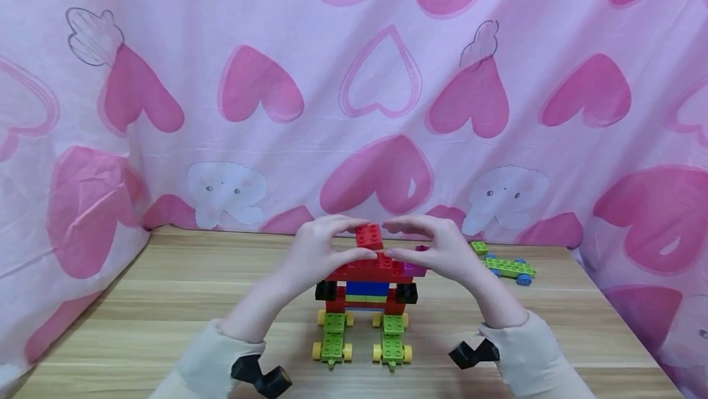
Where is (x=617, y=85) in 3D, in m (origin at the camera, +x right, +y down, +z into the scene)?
(0.467, -0.225, 0.521)

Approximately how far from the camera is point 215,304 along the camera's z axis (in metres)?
0.54

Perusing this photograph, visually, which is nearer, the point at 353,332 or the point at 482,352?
the point at 482,352

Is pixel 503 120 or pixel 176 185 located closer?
pixel 503 120

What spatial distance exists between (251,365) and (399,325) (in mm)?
240

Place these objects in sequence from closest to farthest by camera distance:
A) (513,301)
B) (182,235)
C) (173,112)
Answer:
(513,301) < (173,112) < (182,235)

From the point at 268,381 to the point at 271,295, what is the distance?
0.315ft

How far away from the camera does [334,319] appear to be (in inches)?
18.81

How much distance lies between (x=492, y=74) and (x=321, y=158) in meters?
0.36

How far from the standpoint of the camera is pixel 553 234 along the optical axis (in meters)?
0.72

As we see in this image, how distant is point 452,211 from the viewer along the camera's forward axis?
686 mm

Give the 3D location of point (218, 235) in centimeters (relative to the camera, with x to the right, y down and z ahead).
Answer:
(-32.1, 9.5, 74.1)

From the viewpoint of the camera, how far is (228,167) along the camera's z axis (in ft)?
2.09

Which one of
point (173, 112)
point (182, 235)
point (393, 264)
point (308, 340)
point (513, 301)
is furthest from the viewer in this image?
point (182, 235)

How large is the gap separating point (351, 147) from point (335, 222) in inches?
11.14

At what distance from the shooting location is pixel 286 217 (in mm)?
711

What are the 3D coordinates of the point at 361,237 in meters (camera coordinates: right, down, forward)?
(0.010, 0.052, 0.374)

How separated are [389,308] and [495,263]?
295 mm

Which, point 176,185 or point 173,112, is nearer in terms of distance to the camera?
point 173,112

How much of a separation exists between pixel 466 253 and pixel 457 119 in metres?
0.34

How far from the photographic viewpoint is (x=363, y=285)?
44.3 centimetres

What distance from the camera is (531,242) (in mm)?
726

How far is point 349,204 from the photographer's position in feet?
2.24
